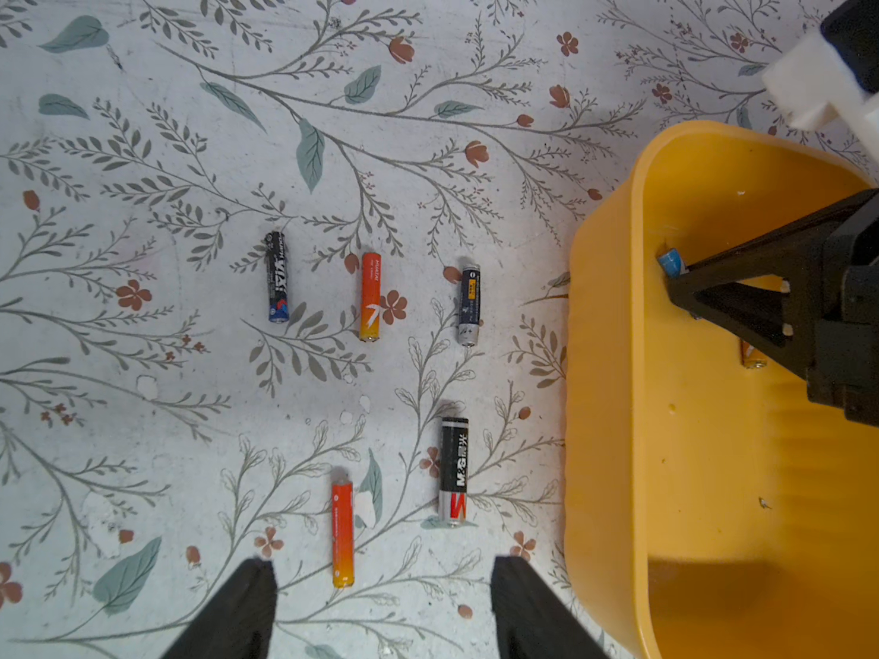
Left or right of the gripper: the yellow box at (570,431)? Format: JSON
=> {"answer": "right"}
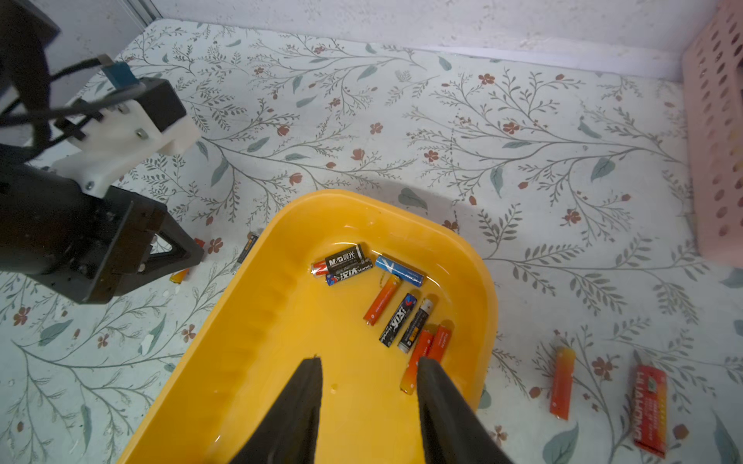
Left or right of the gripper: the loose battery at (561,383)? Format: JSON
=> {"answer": "right"}
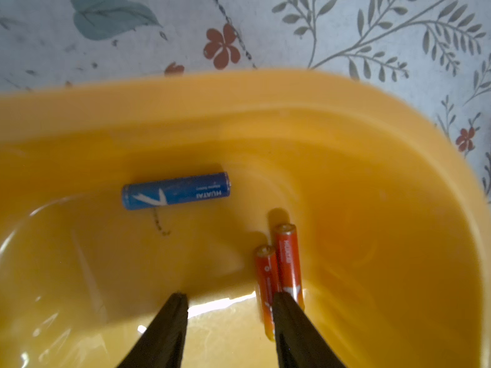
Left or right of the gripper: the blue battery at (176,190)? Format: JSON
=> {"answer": "left"}
